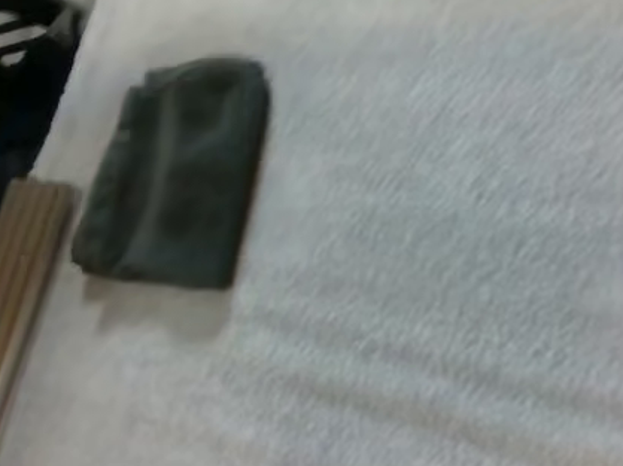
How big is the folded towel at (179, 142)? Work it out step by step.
Real size ≈ 15.2 cm
Edge pixels: (148, 281), (199, 59)
Size in the image = √((199 - 148)² + (281 - 59)²) = 228 px
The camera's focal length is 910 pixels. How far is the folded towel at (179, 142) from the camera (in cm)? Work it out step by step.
Depth = focal length × real size / size in the image = 910 × 15.2 / 228 = 60.7 cm
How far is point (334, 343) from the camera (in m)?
0.519
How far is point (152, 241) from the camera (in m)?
0.601
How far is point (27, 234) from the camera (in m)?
0.690
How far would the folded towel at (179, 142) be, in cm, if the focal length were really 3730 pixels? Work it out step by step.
Depth = focal length × real size / size in the image = 3730 × 15.2 / 228 = 248.7 cm
